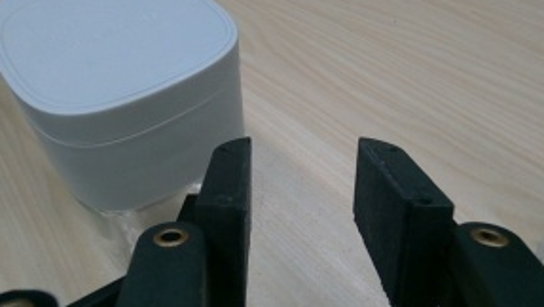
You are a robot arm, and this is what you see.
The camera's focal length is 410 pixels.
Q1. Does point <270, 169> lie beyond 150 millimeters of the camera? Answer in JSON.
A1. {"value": true}

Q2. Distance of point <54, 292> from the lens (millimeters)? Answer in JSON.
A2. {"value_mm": 193}

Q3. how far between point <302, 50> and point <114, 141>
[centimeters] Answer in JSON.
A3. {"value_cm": 22.9}

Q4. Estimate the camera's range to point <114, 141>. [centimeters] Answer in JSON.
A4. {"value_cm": 12.1}

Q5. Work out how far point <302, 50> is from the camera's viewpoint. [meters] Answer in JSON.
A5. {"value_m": 0.325}

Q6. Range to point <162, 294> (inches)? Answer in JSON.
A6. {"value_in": 2.2}

